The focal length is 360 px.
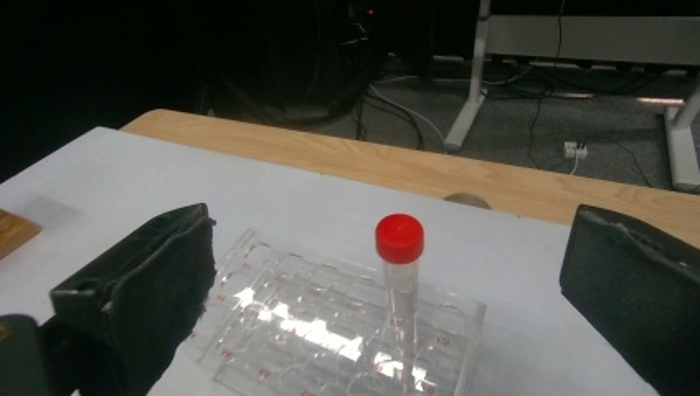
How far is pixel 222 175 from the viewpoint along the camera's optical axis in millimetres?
416

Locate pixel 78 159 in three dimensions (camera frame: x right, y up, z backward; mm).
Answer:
(-367, 51, -482)

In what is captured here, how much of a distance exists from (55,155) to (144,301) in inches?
22.88

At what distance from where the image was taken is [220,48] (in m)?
1.459

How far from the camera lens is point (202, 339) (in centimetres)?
18.9

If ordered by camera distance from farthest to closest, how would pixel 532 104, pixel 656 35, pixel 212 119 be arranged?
1. pixel 532 104
2. pixel 656 35
3. pixel 212 119

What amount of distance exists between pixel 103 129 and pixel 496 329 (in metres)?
0.590

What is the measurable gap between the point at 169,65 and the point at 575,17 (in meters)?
1.556

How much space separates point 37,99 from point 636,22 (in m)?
1.935

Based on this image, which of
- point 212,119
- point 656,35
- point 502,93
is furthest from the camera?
point 502,93

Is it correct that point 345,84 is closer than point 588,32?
No

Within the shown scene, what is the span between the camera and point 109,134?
1.723ft

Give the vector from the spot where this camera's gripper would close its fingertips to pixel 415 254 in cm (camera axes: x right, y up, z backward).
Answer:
(1.9, -1.8, -4.0)

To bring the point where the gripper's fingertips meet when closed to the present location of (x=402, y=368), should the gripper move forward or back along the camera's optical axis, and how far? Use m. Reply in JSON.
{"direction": "forward", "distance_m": 0.054}

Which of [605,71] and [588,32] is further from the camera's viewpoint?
[605,71]

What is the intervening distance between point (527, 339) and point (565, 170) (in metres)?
1.234

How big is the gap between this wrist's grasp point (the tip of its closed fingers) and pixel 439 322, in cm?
9.5

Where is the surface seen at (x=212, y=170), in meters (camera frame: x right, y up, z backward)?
(-0.162, 0.031, -0.424)

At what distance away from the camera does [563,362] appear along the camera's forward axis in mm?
224

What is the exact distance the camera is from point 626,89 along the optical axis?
1.594m

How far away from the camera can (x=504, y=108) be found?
160.8 cm

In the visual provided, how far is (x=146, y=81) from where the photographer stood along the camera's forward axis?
1342mm

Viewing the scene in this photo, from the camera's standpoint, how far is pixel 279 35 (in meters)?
1.400

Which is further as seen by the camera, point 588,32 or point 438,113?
point 438,113

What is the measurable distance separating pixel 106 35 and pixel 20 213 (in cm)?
104.4

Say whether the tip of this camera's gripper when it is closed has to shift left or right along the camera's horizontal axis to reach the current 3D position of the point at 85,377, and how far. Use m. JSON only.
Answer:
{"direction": "left", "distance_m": 0.052}

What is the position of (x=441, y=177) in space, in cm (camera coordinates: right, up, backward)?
(10.2, 2.2, -39.8)
